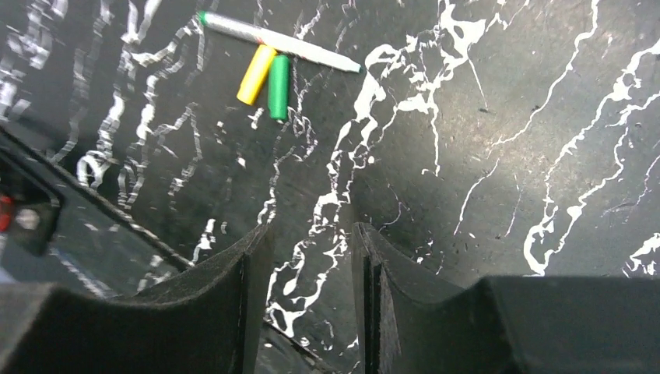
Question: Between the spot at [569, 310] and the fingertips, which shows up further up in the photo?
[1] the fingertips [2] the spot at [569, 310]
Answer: 1

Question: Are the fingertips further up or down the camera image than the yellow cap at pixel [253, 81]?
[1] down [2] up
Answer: 1

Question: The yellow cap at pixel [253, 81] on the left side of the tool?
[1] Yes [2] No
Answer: 1

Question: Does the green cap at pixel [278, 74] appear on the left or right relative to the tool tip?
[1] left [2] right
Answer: 1

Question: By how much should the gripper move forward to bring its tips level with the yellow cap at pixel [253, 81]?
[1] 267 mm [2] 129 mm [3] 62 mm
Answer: 2

